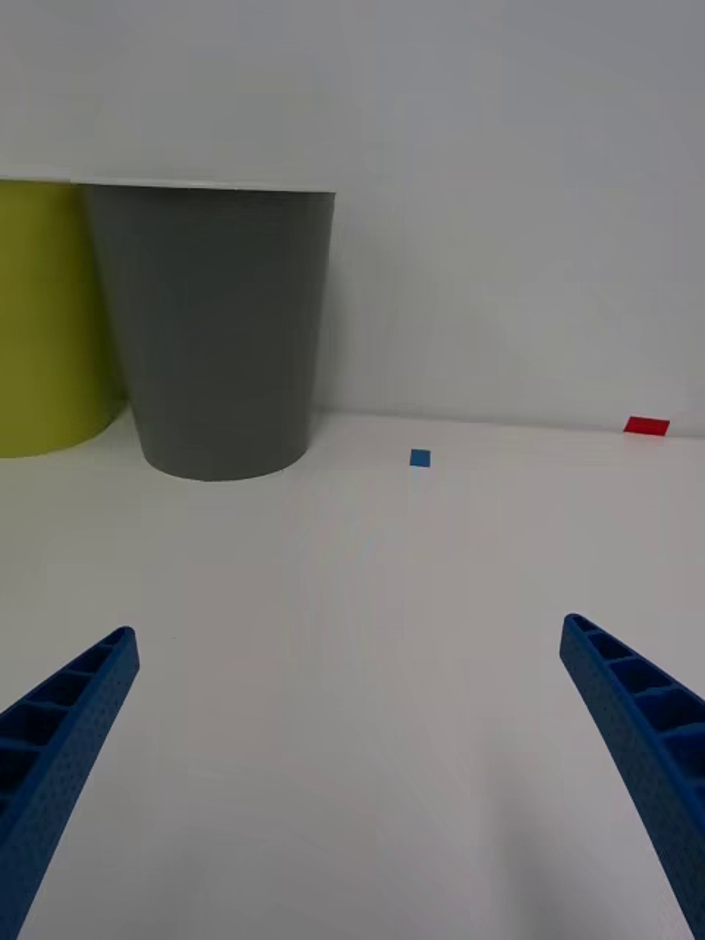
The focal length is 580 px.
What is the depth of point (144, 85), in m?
0.52
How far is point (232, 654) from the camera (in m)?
0.31
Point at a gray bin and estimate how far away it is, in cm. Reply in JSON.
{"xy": [216, 325], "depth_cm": 42.5}
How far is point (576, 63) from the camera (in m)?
0.49
